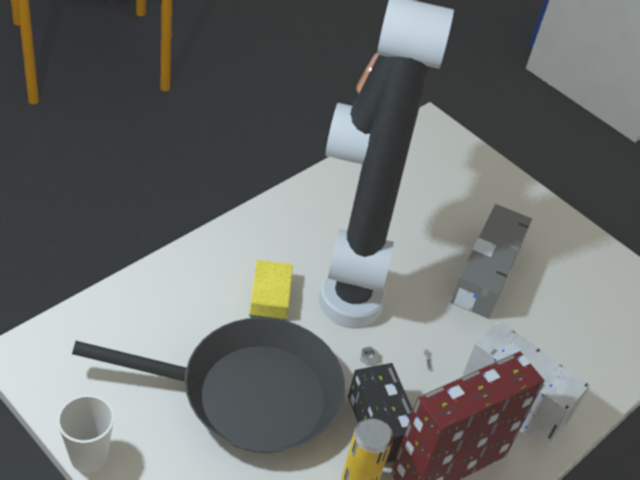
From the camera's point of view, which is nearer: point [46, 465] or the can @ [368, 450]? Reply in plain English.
It looks like the can @ [368, 450] is nearer.
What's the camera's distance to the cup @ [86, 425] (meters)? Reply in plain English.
Somewhere near 1.40 meters.
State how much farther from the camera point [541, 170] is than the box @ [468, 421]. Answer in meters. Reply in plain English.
It's 1.61 meters farther away.
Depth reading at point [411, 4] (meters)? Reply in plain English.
It's 1.36 meters away.
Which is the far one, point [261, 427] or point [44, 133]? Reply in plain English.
Point [44, 133] is further away.
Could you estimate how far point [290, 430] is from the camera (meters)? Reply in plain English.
Around 1.48 meters.
